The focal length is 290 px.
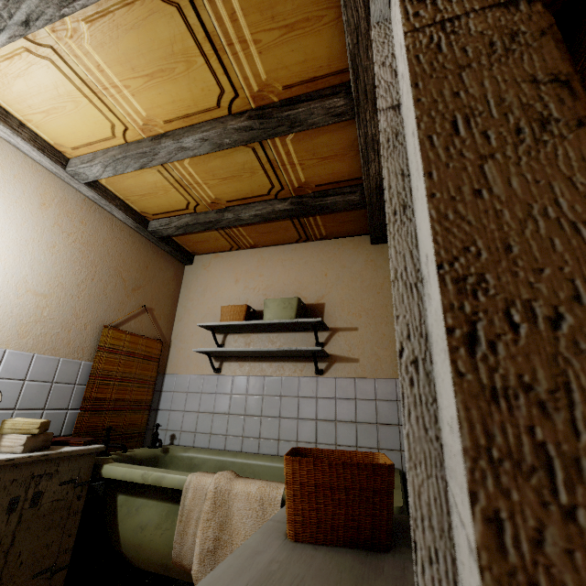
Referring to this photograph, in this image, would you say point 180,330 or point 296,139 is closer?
point 296,139

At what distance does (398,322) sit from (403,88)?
0.51 meters

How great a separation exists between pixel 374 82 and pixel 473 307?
5.34 feet

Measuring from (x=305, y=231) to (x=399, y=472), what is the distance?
228 cm

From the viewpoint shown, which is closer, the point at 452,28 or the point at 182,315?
the point at 452,28

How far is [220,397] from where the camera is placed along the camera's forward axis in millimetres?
2953

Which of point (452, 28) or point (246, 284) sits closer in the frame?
point (452, 28)

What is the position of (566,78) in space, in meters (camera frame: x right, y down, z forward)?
(0.40, -0.32, 0.43)

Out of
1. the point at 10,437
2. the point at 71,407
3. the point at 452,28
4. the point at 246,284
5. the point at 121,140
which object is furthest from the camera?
the point at 246,284

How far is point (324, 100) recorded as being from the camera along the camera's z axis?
1659mm

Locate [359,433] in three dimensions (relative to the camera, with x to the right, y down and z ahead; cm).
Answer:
(56, 118, 247)

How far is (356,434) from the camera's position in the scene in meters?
2.47

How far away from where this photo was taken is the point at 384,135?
69 centimetres

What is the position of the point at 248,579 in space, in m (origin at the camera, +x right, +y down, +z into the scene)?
(-0.09, 0.58, 0.60)

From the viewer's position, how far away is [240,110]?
6.04 ft

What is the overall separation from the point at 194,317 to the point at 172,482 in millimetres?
1905

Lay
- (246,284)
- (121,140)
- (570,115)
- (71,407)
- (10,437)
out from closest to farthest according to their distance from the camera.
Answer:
(570,115)
(10,437)
(121,140)
(71,407)
(246,284)

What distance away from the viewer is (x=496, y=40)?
496 millimetres

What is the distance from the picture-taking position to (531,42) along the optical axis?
18.7 inches

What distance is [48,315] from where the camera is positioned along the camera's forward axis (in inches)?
85.7

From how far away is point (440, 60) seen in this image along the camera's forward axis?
0.52m

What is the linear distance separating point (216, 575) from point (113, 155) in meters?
2.46

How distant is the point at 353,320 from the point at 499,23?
8.00 ft
